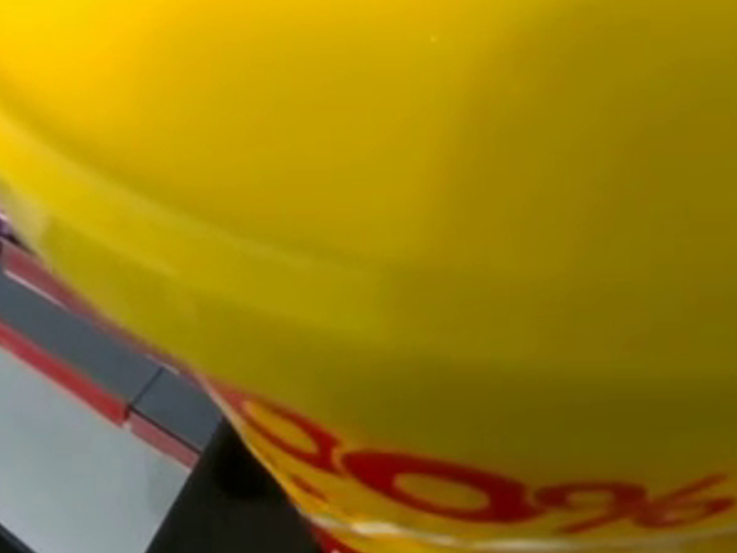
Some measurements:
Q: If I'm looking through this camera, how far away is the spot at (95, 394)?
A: It's roughly 1.31 meters from the lens.
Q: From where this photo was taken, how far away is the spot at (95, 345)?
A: 1.33 meters, roughly.
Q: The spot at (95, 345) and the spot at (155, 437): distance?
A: It comes to 0.19 meters.
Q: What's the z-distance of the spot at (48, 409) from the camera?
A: The depth is 1.37 meters.
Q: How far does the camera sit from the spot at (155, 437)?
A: Estimated at 1.25 meters.
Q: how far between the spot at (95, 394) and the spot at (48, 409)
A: Straight line: 0.11 meters.
